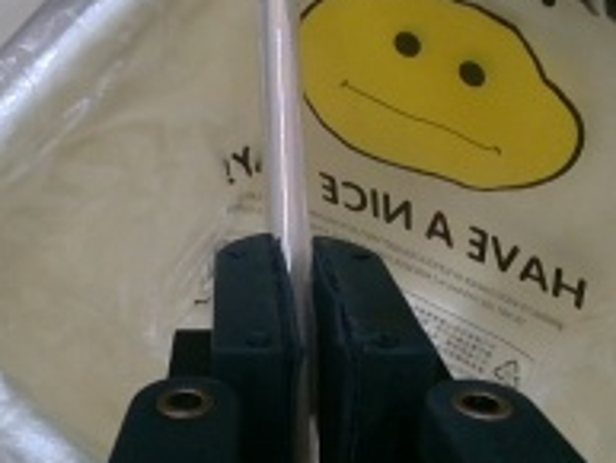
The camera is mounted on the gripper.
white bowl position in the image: Not in this picture.
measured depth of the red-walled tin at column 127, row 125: Red-walled tin not visible.
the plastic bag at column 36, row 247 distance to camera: 17.9 cm.
